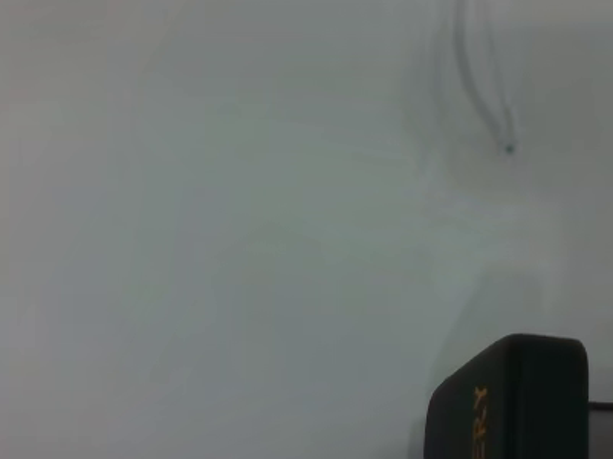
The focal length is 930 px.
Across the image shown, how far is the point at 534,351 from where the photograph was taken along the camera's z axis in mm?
190

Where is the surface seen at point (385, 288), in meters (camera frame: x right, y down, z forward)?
(0.025, 0.018, 0.290)

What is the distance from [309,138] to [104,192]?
78 millimetres

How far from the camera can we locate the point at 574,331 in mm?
267

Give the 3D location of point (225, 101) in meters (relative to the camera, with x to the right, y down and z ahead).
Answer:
(-0.029, -0.046, 0.339)

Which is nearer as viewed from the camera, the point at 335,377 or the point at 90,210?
the point at 335,377

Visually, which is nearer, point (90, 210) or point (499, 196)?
point (499, 196)

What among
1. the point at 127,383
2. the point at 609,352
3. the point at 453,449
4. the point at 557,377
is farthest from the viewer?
the point at 127,383

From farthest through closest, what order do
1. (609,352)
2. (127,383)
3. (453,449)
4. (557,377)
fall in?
(127,383) > (609,352) > (453,449) > (557,377)

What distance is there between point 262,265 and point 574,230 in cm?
9.9

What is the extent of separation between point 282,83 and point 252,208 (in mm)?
49

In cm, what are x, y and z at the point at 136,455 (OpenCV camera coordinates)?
(-5.4, 7.1, 29.2)

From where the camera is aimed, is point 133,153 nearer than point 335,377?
No

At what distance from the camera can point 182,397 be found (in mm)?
295

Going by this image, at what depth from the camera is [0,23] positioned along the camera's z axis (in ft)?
1.278

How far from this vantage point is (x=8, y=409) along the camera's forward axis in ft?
1.029

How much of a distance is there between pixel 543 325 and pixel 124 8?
0.208 m

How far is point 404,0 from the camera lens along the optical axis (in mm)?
333

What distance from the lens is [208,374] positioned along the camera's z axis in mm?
296

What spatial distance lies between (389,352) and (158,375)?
0.252 ft

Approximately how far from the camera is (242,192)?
1.052ft

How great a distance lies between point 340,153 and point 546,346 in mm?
140

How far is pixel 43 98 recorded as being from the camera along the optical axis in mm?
366
